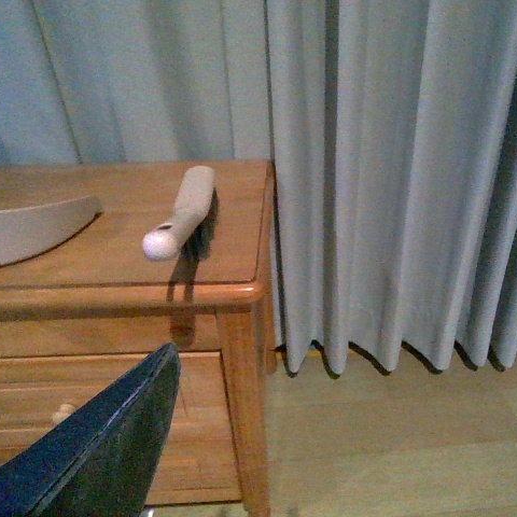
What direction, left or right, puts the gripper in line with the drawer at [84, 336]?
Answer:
Left
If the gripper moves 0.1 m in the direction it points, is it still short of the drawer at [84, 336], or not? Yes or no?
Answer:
Yes
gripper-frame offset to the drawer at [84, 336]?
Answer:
Left by 0.257 m; down by 0.226 m; forward by 0.279 m
